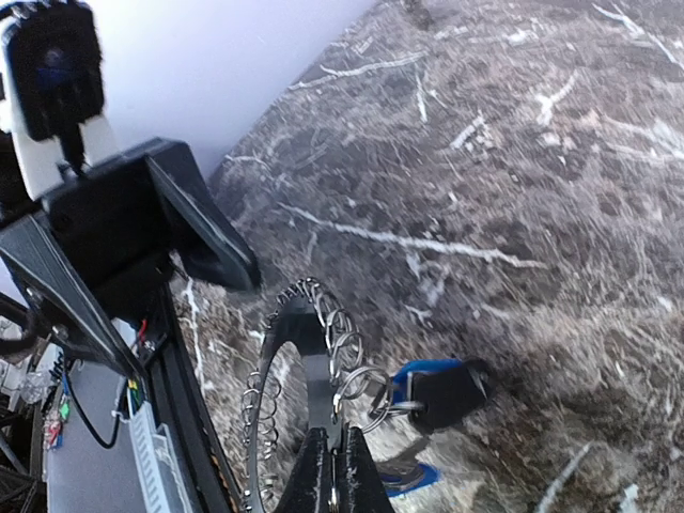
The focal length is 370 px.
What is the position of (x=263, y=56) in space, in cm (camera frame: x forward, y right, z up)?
(59.5, -12.5, 36.8)

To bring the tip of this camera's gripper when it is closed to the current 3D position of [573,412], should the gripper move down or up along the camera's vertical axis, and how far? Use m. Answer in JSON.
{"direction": "down", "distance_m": 0.019}

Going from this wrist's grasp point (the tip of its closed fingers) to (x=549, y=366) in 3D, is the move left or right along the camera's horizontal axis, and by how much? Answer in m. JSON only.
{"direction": "right", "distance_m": 0.105}

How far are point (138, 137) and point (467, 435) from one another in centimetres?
62.6

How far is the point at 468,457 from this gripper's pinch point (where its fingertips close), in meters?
0.099

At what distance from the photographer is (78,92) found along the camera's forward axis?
0.105 m

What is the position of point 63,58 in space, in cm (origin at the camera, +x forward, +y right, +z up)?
(9.2, -9.4, 7.0)

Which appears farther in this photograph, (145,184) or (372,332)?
(372,332)

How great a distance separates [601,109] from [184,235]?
0.275 metres

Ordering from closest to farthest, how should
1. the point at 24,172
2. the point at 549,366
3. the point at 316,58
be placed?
1. the point at 24,172
2. the point at 549,366
3. the point at 316,58

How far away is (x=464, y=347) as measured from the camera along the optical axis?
0.186m

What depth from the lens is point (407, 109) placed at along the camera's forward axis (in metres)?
0.332

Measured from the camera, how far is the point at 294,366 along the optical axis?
25.4 centimetres

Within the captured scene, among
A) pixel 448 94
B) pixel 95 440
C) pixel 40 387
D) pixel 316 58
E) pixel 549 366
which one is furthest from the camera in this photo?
pixel 40 387

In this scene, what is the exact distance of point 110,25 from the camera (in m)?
0.442

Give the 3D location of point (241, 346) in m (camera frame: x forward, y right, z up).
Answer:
(0.303, -0.078, -0.077)

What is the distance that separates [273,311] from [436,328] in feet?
0.482

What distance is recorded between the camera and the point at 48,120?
10.1cm

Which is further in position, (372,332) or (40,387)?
(40,387)

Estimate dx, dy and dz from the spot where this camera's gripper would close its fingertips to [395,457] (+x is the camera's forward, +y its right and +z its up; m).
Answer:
(0.081, 0.034, -0.055)

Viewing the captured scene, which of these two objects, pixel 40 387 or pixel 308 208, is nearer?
pixel 308 208

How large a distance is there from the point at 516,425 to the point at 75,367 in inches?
30.57

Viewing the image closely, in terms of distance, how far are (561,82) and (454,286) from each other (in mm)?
190

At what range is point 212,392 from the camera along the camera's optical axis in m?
0.296

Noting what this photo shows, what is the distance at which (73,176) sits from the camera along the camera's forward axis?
13.8 centimetres

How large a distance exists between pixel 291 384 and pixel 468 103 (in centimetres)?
26.9

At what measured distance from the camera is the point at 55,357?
2.071 feet
